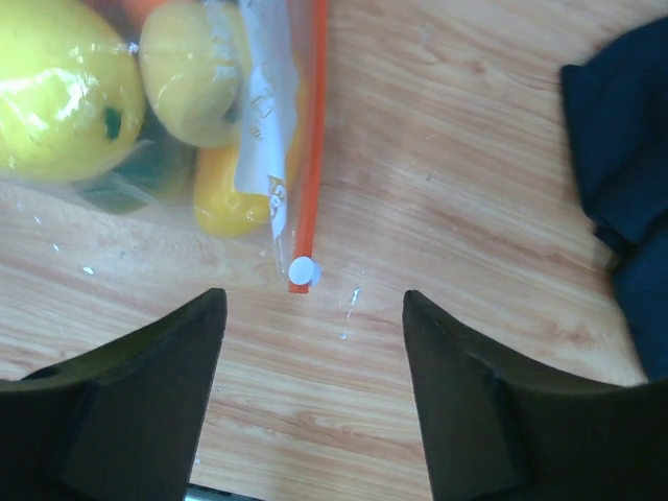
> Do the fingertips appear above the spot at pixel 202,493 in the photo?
yes
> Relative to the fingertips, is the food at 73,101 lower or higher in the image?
higher
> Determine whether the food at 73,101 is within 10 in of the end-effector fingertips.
yes
